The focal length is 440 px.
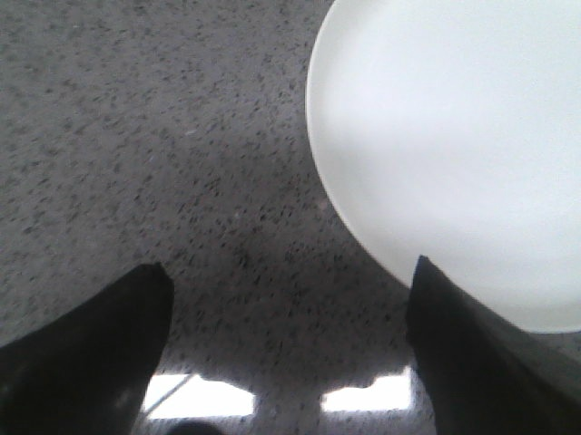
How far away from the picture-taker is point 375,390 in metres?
0.18

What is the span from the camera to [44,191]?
20.0 cm

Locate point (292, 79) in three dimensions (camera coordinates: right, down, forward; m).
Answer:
(0.001, -0.057, 0.214)

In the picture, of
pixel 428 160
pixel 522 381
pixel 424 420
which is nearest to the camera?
pixel 522 381

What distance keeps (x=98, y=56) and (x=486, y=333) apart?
0.676 feet

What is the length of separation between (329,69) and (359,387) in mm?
138

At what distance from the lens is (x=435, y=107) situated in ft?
0.69

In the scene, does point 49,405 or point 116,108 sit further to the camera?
point 116,108

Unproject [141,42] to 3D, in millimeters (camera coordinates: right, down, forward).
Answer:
(-73, -75, 217)

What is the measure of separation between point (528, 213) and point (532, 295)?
0.04 metres

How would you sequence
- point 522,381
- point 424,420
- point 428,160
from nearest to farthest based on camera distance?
point 522,381
point 424,420
point 428,160

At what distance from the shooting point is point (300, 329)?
0.617ft

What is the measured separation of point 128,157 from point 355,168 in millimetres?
103

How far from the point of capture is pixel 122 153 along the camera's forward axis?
20.4 cm

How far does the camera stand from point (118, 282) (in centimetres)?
10.4

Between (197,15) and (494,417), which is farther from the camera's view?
(197,15)

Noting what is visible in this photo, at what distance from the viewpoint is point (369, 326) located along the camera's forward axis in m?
0.19

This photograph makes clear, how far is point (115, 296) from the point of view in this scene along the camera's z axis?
96 mm

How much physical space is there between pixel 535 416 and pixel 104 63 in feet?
0.71

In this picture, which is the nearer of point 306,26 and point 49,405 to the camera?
point 49,405

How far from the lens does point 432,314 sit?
4.13 inches

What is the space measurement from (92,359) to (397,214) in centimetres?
14.4

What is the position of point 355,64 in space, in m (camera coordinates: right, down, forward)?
(0.030, -0.062, 0.210)
